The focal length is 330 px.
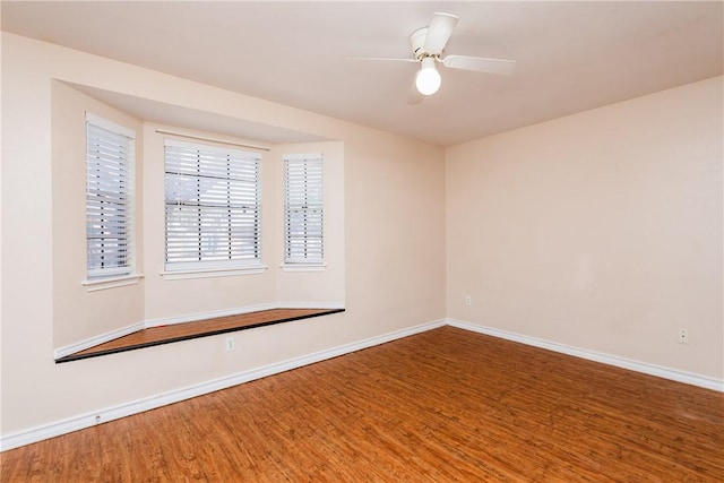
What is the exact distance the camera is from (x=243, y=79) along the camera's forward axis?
2840 mm

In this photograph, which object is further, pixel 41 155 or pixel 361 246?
pixel 361 246

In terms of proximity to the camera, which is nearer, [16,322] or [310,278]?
[16,322]

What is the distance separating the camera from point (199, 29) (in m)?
2.17

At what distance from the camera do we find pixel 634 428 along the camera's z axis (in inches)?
92.2

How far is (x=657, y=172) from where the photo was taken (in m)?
3.15

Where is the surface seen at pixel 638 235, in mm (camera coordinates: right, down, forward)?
(2717, -56, 3271)

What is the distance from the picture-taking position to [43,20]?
2053 mm

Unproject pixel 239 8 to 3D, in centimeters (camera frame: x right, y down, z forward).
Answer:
(-72, -137, 196)

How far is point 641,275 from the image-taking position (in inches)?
128

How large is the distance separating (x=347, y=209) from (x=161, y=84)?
2.10m

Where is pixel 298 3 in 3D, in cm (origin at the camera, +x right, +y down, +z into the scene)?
(-37, -136, 191)

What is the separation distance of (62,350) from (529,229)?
4635 mm

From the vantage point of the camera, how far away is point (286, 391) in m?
2.95

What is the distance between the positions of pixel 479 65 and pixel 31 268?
10.5ft

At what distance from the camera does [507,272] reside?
4344 mm

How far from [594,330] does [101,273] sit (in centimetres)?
477

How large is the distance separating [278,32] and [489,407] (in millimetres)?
3136

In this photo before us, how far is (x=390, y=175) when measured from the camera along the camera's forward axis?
4.34m

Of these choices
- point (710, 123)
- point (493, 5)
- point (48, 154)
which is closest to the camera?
point (493, 5)

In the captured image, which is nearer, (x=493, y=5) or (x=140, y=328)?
(x=493, y=5)

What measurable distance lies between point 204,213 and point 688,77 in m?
4.65

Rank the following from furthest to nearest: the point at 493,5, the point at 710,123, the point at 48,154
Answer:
the point at 710,123 > the point at 48,154 > the point at 493,5
